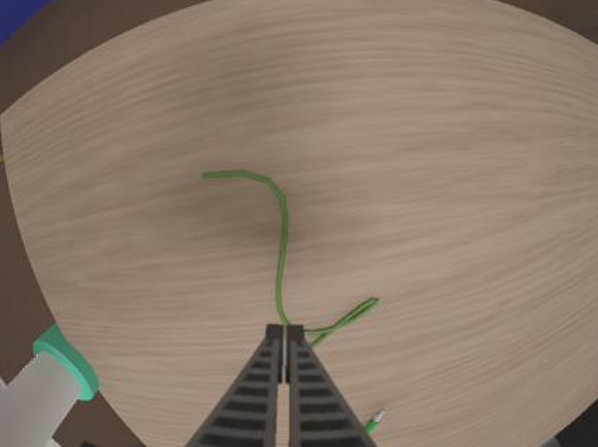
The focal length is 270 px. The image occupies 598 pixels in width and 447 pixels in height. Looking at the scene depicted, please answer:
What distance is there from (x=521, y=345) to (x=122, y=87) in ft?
1.353

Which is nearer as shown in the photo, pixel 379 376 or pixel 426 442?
pixel 379 376

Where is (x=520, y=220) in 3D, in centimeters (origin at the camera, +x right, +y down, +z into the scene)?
(16.9, -0.1, 15.5)

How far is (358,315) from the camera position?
166 millimetres

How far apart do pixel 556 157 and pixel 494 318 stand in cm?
14.5

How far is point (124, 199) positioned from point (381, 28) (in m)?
0.188

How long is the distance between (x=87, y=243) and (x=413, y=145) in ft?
0.746

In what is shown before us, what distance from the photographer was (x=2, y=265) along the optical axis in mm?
1031

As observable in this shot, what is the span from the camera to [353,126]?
0.448ft

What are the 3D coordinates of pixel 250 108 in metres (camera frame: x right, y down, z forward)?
(-0.025, -0.062, 0.132)

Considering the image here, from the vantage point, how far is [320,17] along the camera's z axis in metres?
0.118

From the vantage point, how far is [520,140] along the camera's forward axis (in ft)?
0.455

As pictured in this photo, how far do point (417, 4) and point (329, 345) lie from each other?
23.5cm

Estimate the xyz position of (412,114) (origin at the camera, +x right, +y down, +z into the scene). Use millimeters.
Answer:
(65, -62, 135)

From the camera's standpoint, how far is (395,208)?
150mm

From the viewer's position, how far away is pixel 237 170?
0.457 feet

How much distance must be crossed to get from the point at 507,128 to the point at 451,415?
30.0 centimetres

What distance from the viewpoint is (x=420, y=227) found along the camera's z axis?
6.06 inches

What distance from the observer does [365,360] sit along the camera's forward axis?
18.3 cm
